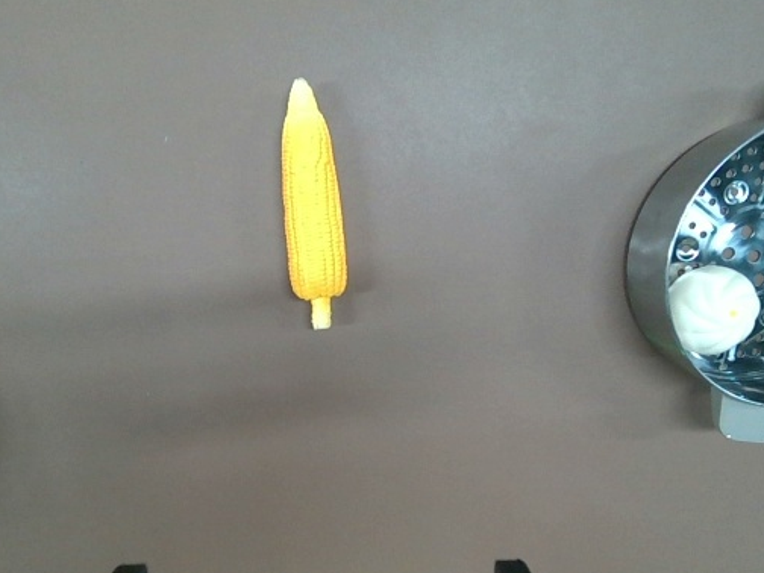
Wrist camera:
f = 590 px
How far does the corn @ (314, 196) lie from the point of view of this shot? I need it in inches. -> That's 19.2 inches.
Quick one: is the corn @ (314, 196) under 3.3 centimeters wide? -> No.
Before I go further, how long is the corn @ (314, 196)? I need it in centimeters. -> I'd put the corn @ (314, 196) at 21.0 centimeters.
